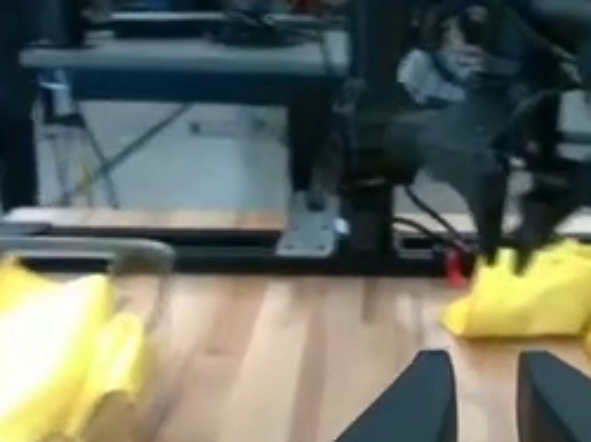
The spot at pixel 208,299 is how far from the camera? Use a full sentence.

Relative to the camera, the spot at pixel 208,299 sits at a depth of 699 millimeters.

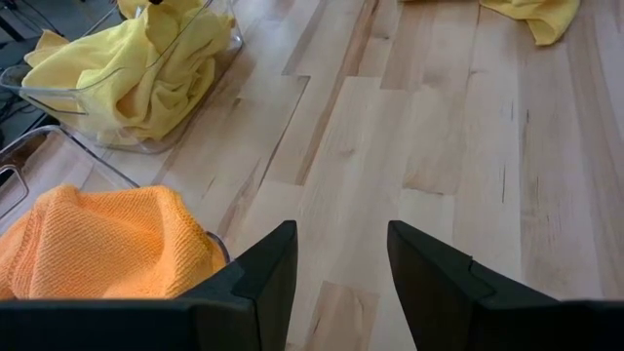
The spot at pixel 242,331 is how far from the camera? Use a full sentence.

Relative to the camera, the spot at pixel 242,331 sits at a depth of 51 millimeters.

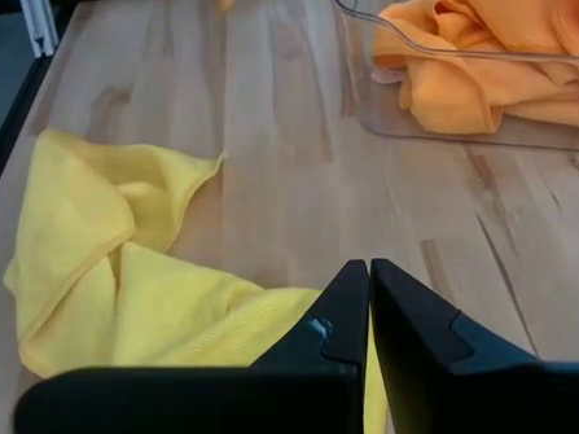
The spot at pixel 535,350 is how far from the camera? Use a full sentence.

Relative to the camera, the spot at pixel 535,350 sits at a depth of 219 millimeters.

